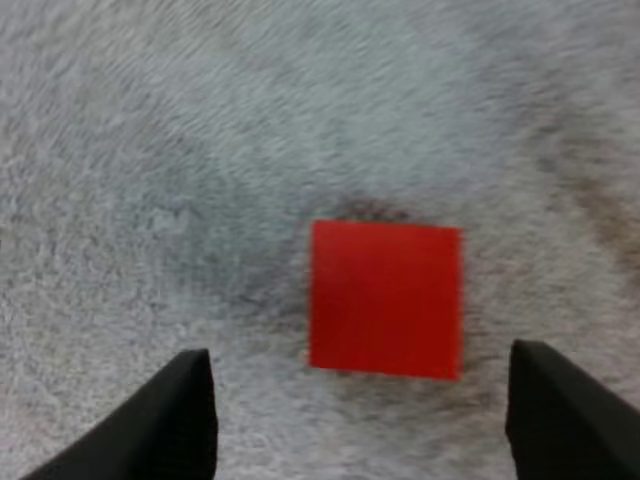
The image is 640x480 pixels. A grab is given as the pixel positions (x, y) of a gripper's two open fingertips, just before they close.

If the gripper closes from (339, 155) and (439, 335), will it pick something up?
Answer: No

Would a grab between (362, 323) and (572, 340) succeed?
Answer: No

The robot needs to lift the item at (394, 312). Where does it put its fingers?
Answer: [[287, 287], [485, 293]]

